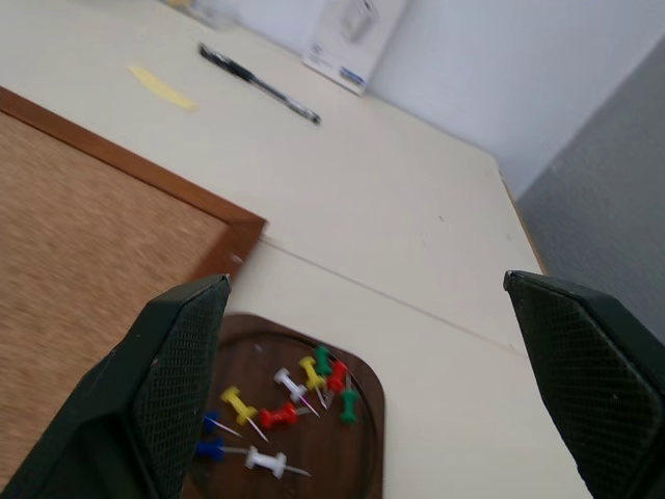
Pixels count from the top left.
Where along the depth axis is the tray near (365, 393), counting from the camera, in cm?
19.6 cm
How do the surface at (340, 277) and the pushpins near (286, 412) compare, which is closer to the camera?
the pushpins near (286, 412)
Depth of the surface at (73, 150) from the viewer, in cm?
22.5 cm
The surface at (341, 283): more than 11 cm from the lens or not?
yes
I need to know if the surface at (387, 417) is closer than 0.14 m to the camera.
no
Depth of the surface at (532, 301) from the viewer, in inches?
3.6 in
